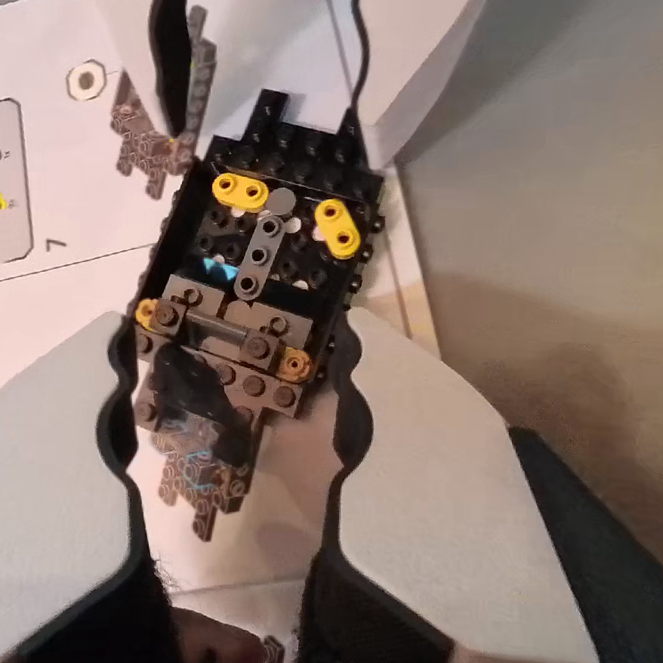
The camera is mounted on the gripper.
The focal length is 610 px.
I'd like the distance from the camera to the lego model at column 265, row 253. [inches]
approx. 6.2 in

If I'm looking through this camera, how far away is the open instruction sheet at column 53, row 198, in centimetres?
approx. 17.6 cm

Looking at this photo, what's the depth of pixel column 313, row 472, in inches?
approx. 6.0 in

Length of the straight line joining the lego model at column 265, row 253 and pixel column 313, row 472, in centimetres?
approx. 5.7 cm

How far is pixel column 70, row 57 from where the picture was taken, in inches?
approx. 7.4 in

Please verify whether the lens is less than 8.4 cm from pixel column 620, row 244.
no

